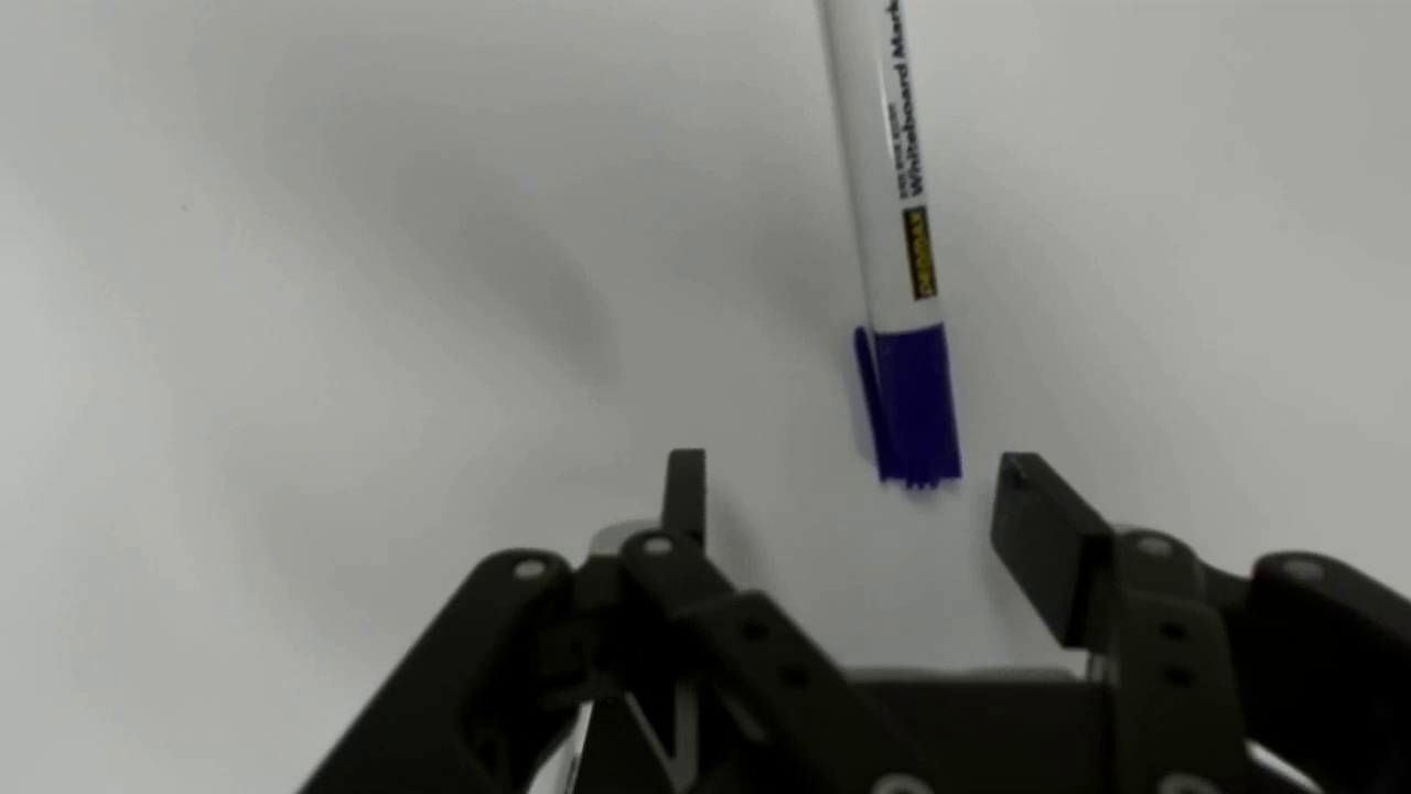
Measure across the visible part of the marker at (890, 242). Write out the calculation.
True size ≈ 1.6 cm
Edges: (858, 247), (931, 237)
Size in pixels = √((931 − 858)² + (247 − 237)²) = 74 px
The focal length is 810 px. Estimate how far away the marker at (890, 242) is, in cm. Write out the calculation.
Depth = focal length × true size ÷ size in pixels = 810 × 1.6 ÷ 74 = 17.5 cm
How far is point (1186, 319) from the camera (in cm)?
18.7
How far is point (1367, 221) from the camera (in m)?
0.180
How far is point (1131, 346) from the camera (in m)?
0.189
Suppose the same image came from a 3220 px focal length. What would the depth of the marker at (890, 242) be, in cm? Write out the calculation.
Depth = focal length × true size ÷ size in pixels = 3220 × 1.6 ÷ 74 = 69.6 cm
